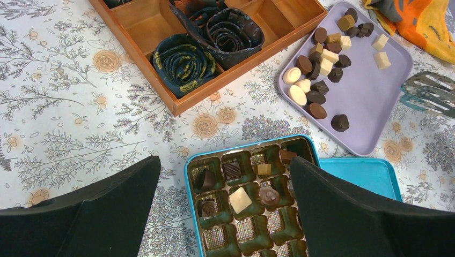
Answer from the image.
If the flowery table cover at (87, 119) were knocked straight sideways toward the farther of the photo's left and right edges, which edge would it head for, left or right?
Right.
Would the lilac tray at (362, 97) be on the left or right hand side of a person facing the camera head-on?
Left.
Cutting the print down the middle and keeping only the right piece, would you still have most of the flowery table cover at (87, 119)?
No.
